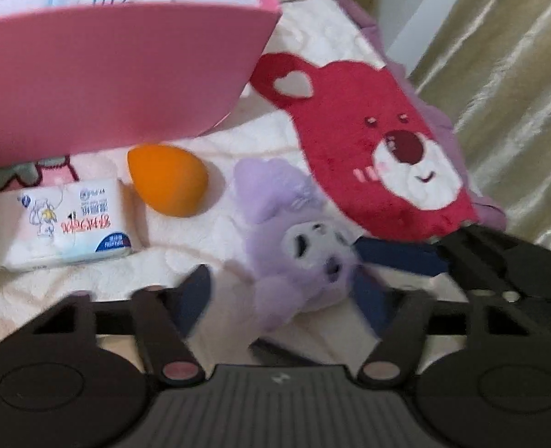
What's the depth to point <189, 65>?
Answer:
approximately 157mm
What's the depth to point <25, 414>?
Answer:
approximately 40mm
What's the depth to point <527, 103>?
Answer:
approximately 453mm
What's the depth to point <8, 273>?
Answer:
approximately 146mm
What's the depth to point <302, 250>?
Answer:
approximately 165mm
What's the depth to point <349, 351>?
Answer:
approximately 200mm
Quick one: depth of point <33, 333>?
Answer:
approximately 65mm
